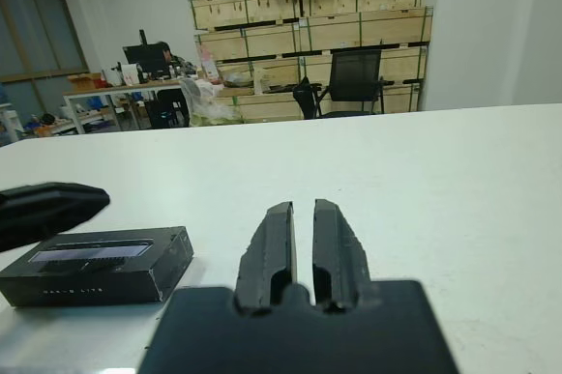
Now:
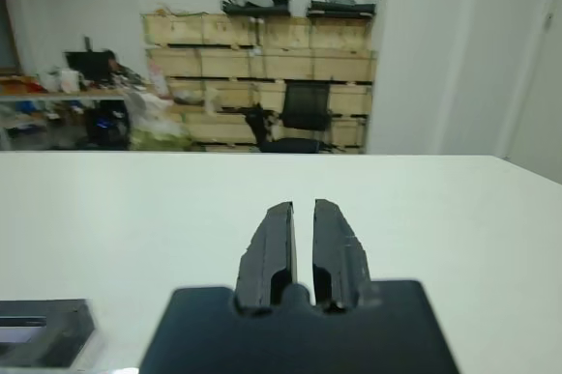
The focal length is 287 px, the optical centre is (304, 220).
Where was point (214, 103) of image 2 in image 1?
[262, 83]
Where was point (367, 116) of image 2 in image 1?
[422, 80]
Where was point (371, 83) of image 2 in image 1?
[426, 43]
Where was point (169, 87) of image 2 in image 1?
[219, 71]
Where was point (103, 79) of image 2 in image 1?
[158, 70]
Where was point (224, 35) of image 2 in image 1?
[268, 11]
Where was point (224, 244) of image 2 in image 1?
[289, 194]
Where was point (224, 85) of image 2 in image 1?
[271, 63]
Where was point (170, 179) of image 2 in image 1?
[231, 145]
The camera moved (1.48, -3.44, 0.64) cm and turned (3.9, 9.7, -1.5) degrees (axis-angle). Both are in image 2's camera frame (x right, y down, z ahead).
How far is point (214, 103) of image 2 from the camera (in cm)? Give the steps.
Match in image 1: (262, 83)
Lens distortion: small
With the camera's turn undone = (262, 83) rotated by (-3.9, -9.7, 1.5) degrees = (216, 100)
Parallax in y = 100 - 103 = -3 px, too small to triangulate
Estimated depth ~ 286.4 cm
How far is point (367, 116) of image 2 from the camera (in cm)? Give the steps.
Match in image 1: (422, 80)
Lens distortion: small
With the camera's turn undone = (422, 80) rotated by (-3.9, -9.7, 1.5) degrees = (369, 112)
Parallax in y = 112 - 116 = -4 px, too small to triangulate
Estimated depth ~ 264.0 cm
